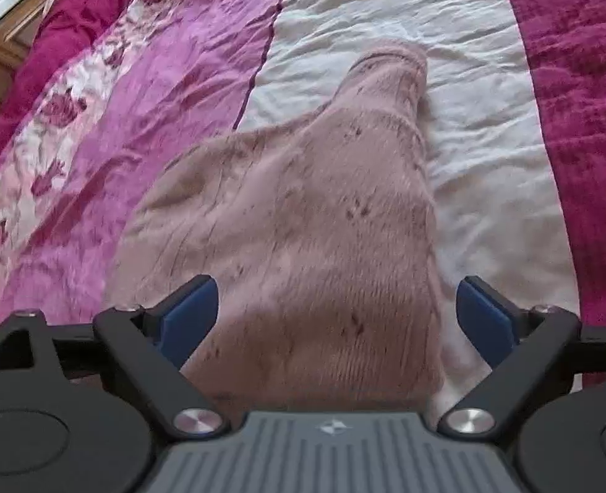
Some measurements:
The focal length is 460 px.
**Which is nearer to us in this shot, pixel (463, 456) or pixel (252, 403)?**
Pixel (463, 456).

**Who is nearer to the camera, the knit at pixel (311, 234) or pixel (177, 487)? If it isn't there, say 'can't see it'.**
Pixel (177, 487).

